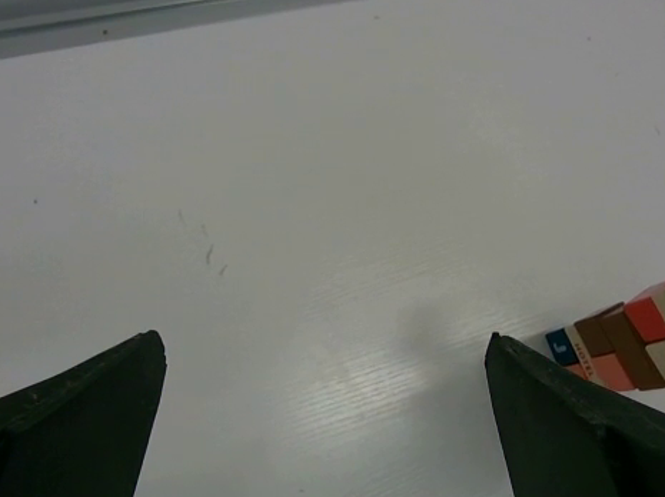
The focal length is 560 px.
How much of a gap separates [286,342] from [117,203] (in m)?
0.176

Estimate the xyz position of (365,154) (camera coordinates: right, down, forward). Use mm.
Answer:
(30, -84, 512)

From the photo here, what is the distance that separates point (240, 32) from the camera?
535 mm

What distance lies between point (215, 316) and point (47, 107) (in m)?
0.227

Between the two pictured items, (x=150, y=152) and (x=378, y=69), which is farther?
(x=378, y=69)

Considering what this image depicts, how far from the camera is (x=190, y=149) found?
0.485 metres

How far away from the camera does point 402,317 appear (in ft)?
1.525

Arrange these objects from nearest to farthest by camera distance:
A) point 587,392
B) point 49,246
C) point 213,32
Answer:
point 587,392 < point 49,246 < point 213,32

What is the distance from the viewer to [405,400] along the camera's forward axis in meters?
0.441

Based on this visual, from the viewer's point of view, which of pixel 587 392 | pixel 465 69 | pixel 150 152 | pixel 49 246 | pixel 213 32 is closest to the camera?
pixel 587 392

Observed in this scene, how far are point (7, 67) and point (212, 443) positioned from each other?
357 millimetres

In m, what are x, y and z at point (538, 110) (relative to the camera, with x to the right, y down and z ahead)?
(0.207, -0.138, 0.563)

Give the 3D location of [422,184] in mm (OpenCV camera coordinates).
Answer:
(82, -57, 511)

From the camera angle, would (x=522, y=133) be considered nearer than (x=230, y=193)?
No

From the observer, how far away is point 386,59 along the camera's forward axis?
55.2 centimetres

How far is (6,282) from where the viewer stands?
423 mm

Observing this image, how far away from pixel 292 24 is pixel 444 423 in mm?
392

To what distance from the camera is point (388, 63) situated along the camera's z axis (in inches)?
21.67

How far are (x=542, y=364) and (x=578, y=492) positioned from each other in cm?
3.1

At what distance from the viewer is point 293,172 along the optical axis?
1.620 ft

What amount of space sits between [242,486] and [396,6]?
47.3cm

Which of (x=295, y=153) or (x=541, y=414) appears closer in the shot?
(x=541, y=414)

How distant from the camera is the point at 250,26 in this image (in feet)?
1.768
